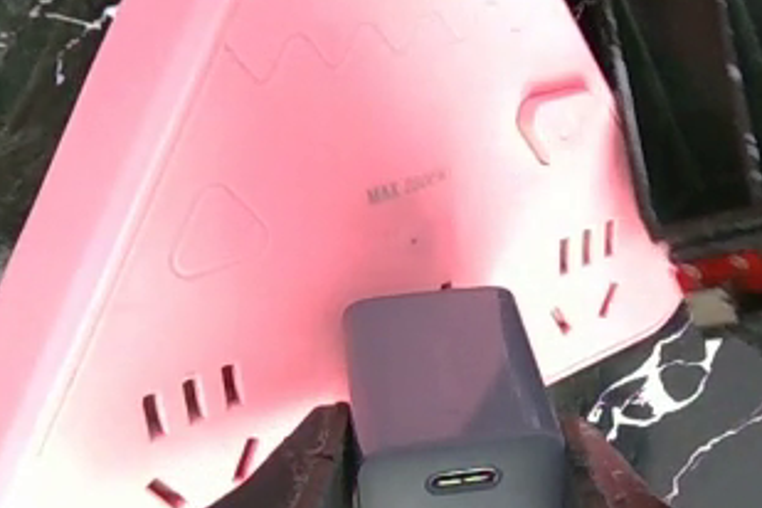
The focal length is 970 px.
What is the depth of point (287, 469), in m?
0.111
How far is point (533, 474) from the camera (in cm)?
13.2
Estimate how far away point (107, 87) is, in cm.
13.6
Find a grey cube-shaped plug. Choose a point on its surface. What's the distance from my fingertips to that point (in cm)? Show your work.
Where the fingertips would meet: at (462, 432), depth ≈ 14.9 cm
Grey cube-shaped plug: at (462, 482), depth ≈ 13.1 cm
Forward = object depth - fingertip depth = 13.1 - 14.9 = -1.8 cm
Right of the fingertips ≈ 0.0 cm
Down from the fingertips ≈ 0.4 cm
Straight-line distance = √(forward² + right² + down²) = √((-1.8)² + 0.0² + 0.4²) = 1.8 cm
